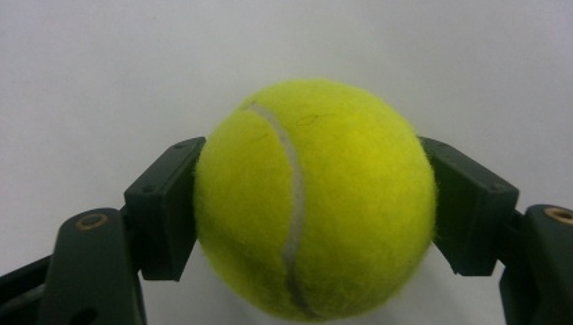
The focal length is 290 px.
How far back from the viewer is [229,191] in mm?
68

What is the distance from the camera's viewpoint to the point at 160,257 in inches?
2.88

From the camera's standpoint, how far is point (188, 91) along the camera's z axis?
13.0 centimetres

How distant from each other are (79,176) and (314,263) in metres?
0.119

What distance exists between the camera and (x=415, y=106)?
0.126 metres

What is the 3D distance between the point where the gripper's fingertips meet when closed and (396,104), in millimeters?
52

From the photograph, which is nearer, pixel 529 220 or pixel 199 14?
pixel 529 220

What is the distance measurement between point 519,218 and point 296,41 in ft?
0.340

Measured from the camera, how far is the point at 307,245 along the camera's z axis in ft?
0.201

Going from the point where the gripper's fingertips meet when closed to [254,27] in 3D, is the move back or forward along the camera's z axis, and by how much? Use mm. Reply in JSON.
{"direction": "forward", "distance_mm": 19}

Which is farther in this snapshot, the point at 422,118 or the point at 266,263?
the point at 422,118

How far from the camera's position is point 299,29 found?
0.427 ft

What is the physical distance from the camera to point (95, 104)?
13.1 centimetres

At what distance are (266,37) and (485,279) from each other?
0.138m

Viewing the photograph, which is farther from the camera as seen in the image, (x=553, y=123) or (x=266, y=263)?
(x=553, y=123)

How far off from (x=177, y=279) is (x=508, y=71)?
15.1 centimetres

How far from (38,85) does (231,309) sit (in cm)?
13.2

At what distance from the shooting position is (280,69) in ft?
0.424

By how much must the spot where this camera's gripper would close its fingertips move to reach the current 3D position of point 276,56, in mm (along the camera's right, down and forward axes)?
(-13, -53, 17)

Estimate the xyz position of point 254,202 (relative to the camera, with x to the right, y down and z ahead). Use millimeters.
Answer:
(-7, 9, 64)

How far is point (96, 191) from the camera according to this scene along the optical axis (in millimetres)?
128

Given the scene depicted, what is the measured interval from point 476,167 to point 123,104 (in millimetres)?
137

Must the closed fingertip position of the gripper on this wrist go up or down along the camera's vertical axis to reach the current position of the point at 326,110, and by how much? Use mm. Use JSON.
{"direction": "up", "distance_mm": 19}

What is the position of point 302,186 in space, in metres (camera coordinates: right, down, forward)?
(0.003, 0.005, 0.062)

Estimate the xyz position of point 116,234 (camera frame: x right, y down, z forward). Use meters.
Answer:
(-0.037, 0.016, 0.064)
